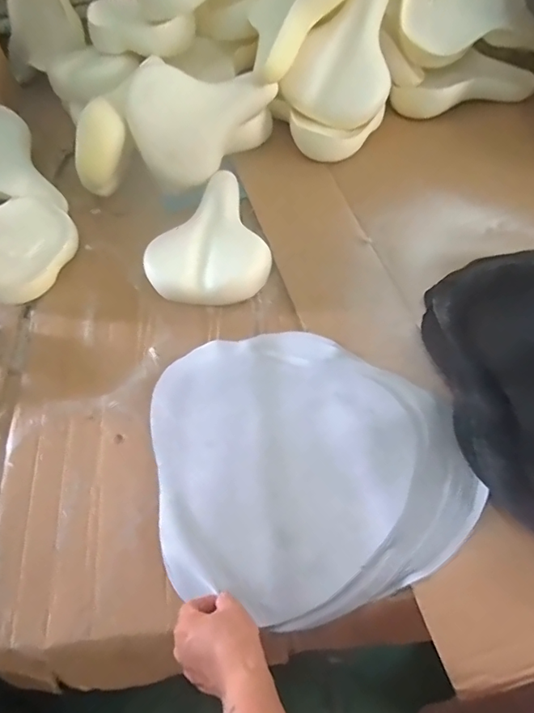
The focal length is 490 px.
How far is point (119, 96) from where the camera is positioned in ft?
2.554

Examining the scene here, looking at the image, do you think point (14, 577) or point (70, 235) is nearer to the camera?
point (14, 577)

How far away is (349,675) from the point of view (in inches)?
42.31

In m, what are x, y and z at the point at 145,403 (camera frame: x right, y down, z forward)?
(-0.169, 0.065, 0.675)

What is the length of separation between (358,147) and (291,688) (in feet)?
3.607

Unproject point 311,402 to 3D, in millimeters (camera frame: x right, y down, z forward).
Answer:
(57, 59, 621)

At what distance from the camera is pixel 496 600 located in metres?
0.522

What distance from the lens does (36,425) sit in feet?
2.239

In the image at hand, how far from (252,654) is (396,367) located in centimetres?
38.0

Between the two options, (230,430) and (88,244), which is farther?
(88,244)

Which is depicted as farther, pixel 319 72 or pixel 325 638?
pixel 319 72

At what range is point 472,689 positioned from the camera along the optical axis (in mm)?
482

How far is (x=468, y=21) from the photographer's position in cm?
77.5

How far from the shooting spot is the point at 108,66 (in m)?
0.846

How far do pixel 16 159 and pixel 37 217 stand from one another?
0.146 meters

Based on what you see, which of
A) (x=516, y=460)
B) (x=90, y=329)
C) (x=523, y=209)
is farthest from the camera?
(x=523, y=209)

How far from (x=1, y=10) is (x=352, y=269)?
3.086 feet

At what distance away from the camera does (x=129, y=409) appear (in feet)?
2.203

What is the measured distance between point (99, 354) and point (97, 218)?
0.963 feet

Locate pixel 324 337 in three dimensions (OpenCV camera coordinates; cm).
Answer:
(8.1, -2.7, 68.5)

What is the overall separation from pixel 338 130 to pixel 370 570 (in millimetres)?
683

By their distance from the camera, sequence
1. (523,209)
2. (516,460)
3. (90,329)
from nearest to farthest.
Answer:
(516,460) < (90,329) < (523,209)

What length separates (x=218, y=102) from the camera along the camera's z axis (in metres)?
0.762
